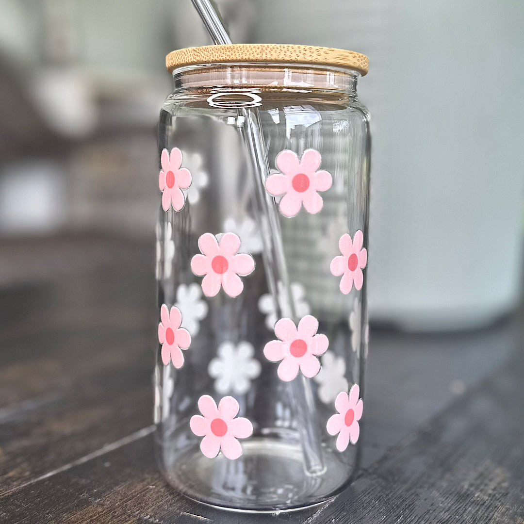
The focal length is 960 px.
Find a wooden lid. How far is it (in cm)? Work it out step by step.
Location: (266, 56)
Edge pixels: (169, 54), (367, 57)
Apparent size = sqrt((367 - 169)**2 + (57 - 54)**2) = 198 px
Real size ~ 6.5 cm
Depth = focal length * real size / apparent size = 960 * 6.5 / 198 = 31.5 cm
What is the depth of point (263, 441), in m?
0.38
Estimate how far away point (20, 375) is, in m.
0.46
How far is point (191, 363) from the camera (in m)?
0.41
